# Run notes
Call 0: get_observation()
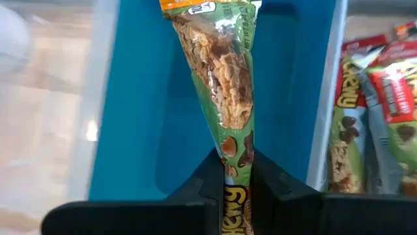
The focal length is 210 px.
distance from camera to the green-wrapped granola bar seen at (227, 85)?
77 mm
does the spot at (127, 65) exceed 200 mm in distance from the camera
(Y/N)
N
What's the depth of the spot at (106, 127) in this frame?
134 mm
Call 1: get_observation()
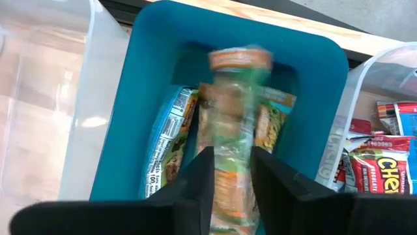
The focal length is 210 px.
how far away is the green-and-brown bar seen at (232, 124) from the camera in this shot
146 mm
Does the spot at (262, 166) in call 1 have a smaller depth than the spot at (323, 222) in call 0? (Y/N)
N
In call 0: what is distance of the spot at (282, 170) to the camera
76 mm
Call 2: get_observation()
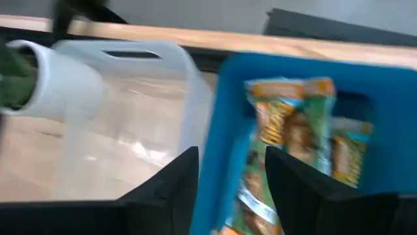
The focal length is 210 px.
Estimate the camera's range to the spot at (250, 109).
204 mm
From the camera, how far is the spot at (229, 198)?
199 mm
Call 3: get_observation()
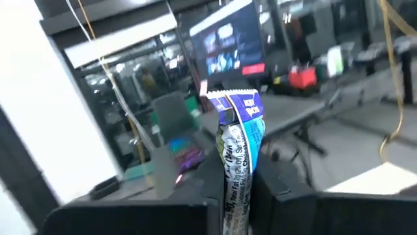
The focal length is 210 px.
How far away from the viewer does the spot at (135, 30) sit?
2960 mm
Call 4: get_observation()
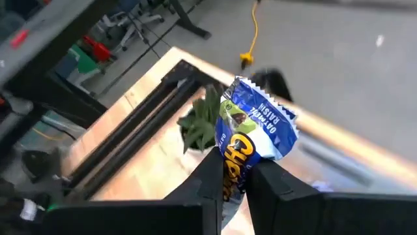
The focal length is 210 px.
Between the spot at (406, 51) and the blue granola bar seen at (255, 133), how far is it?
1518 mm
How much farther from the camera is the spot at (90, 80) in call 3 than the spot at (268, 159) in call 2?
2954 mm
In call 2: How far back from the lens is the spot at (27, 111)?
199 mm
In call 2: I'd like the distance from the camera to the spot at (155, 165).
232 mm
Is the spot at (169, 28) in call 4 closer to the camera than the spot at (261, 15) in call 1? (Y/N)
N
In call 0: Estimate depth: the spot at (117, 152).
148 mm
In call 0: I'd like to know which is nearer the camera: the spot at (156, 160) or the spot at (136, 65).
the spot at (136, 65)
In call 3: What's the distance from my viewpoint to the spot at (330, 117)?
2935 mm
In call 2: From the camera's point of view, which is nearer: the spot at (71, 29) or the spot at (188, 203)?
the spot at (188, 203)
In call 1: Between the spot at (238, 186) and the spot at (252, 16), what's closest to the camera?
the spot at (238, 186)
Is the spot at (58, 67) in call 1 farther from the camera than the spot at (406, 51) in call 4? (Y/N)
N
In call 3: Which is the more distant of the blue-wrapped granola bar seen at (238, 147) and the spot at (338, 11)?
the spot at (338, 11)
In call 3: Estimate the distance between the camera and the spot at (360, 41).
3341 mm
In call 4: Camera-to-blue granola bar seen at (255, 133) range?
88 mm
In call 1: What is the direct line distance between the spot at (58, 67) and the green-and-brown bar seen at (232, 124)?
179 mm
